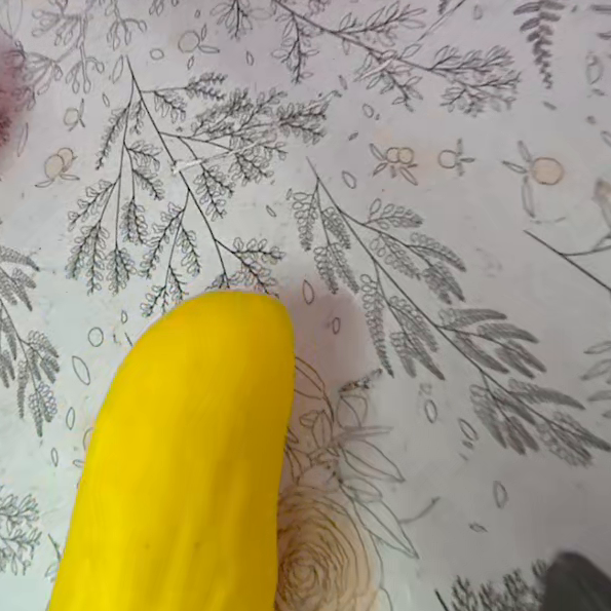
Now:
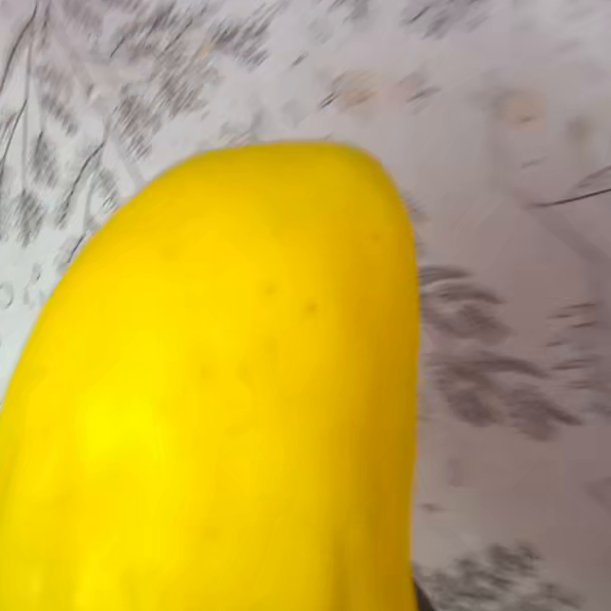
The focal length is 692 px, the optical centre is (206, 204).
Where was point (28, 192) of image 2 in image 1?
[119, 248]
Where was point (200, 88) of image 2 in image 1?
[268, 161]
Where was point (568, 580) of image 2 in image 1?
hidden
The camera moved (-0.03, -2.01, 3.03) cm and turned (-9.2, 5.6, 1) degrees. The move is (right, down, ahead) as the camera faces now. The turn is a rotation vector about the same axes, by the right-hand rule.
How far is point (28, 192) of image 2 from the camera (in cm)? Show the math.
Match in image 1: (119, 248)
Lens distortion: small
With the camera's turn undone = (119, 248) rotated by (9.2, -5.6, -1) degrees = (49, 138)
Disparity in y = 138 - 192 = -54 px
Pixels from centre = 138 - 204 = -66 px
Depth = (focal length · move down - pixels from centre · move ahead) / disparity = (692 · (-2.01) - (-66) · 3.03) / (-54) = (-1390.92 - (-199.98)) / (-54) = -1190.94 / (-54) = 22.1 cm
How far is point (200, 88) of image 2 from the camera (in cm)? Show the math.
Match in image 1: (268, 161)
Lens distortion: small, but non-square pixels can throw off triangulation
Depth by eye ≈ 20.2 cm
